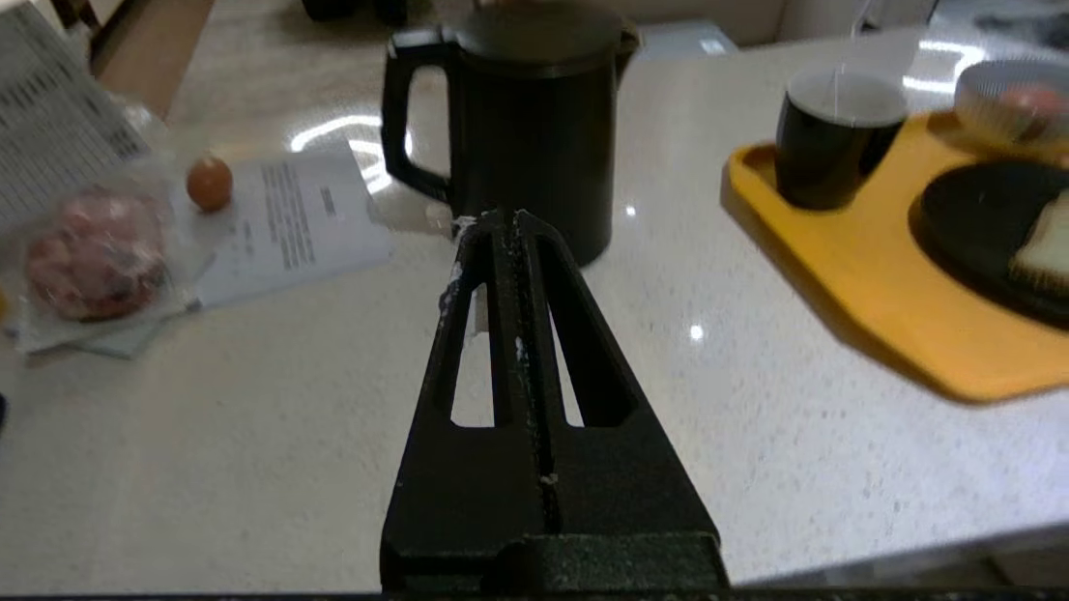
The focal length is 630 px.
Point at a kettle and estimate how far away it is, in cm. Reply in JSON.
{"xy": [534, 114], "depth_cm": 41.8}
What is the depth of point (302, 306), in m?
0.505
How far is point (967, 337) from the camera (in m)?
0.431
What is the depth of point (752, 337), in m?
0.450
